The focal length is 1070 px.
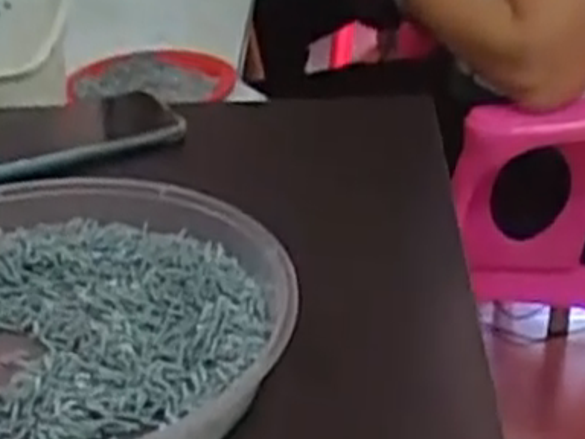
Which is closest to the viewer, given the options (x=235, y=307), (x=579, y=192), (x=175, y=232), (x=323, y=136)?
(x=235, y=307)

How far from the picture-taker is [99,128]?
0.740 m

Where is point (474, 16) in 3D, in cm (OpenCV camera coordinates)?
(17.9, -20.0, 108.2)

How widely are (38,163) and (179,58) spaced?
50.2cm

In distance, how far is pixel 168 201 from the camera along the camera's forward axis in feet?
1.821

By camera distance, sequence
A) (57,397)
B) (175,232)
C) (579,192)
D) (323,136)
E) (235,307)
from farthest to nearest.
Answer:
(579,192) → (323,136) → (175,232) → (235,307) → (57,397)

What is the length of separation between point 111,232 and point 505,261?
0.680 metres

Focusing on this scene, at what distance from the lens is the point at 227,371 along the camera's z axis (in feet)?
1.485

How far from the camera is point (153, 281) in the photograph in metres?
0.504

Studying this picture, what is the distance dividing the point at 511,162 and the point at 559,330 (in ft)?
2.685

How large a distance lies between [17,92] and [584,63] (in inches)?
24.44

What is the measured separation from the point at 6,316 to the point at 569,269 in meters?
0.799

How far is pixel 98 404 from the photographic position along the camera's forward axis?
0.441m

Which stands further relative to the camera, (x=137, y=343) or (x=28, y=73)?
(x=28, y=73)

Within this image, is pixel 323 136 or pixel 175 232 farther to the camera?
pixel 323 136

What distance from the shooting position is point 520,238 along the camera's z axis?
113.0 centimetres

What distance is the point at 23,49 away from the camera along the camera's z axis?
1.010 metres

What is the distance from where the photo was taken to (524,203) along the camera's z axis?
1086mm

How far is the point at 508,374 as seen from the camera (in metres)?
1.708

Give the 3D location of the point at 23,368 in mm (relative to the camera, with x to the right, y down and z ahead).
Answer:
(-119, 66, 468)

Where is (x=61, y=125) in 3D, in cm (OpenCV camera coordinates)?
(-16.1, -6.5, 74.3)

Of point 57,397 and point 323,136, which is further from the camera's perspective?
point 323,136

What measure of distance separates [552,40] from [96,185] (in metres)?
0.651
